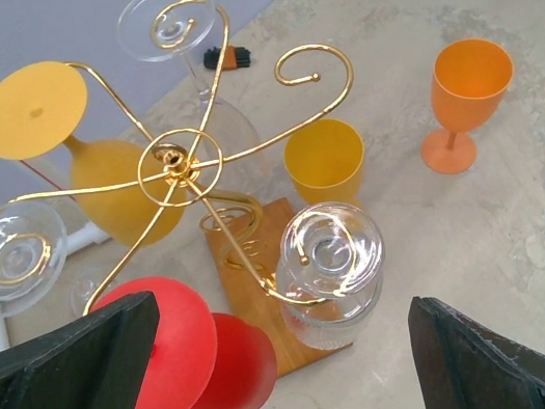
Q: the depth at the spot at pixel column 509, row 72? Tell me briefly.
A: 463 mm, roughly.
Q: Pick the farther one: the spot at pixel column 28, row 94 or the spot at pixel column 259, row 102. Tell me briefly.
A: The farther one is the spot at pixel column 259, row 102.
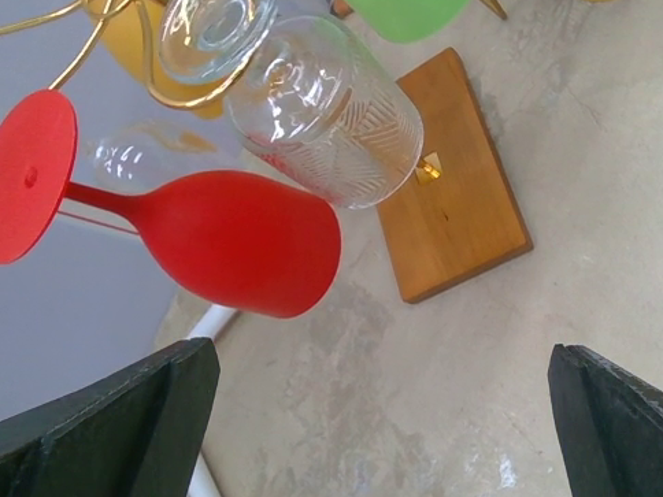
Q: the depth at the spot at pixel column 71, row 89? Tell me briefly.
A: 585 mm, roughly.
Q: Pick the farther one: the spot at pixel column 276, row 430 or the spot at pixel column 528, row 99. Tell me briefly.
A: The farther one is the spot at pixel column 276, row 430.
